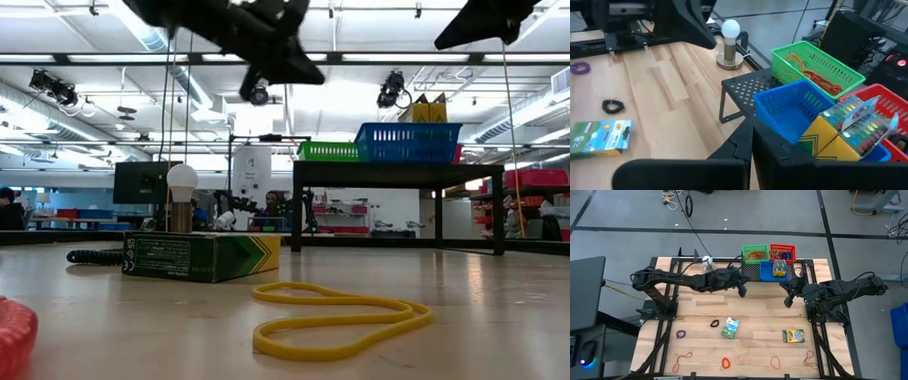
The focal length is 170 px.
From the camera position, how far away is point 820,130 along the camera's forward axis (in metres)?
0.182

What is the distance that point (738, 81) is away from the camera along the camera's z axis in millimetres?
354

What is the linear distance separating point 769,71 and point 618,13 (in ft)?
0.946

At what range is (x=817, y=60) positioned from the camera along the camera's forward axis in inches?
14.80

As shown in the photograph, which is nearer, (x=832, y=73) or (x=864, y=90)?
(x=864, y=90)

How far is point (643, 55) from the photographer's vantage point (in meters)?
0.600

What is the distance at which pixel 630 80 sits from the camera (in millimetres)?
510

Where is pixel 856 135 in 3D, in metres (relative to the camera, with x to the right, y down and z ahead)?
(0.115, 0.038, 0.164)

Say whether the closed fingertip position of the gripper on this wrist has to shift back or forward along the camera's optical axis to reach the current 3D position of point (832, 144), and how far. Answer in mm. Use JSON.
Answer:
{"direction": "forward", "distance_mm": 62}

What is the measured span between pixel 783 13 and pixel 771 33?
1049 millimetres

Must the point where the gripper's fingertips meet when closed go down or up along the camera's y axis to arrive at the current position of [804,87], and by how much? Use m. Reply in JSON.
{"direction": "up", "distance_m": 0.035}

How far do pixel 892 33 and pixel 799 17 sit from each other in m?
1.845

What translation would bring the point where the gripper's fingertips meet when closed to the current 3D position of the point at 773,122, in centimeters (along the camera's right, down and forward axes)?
(3.5, 1.5, 10.9)

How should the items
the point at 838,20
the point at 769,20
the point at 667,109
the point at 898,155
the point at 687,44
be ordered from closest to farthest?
the point at 898,155, the point at 667,109, the point at 687,44, the point at 838,20, the point at 769,20

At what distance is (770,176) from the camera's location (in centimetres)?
6.5

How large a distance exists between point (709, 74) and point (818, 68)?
0.331 m

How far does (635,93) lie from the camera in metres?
0.475

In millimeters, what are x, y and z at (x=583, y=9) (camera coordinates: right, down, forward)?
(-682, -385, 755)

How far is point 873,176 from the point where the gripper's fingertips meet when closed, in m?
0.077

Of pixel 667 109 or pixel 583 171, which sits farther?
pixel 667 109

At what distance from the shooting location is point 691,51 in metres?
0.651

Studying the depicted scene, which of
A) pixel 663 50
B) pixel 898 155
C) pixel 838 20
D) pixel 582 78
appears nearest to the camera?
pixel 898 155

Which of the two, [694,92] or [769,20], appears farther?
[769,20]

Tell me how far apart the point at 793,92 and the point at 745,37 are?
20.26 inches

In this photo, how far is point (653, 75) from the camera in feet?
1.754

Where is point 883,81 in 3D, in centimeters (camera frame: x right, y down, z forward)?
(170.1, -16.8, 197.8)

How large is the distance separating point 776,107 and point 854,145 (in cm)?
13.7
